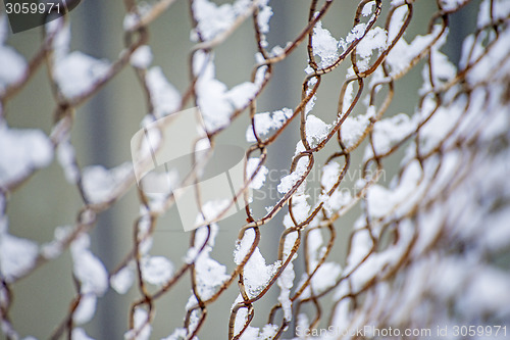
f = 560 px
the clump of snow at (218, 93) width estimate (metres) ... 0.04
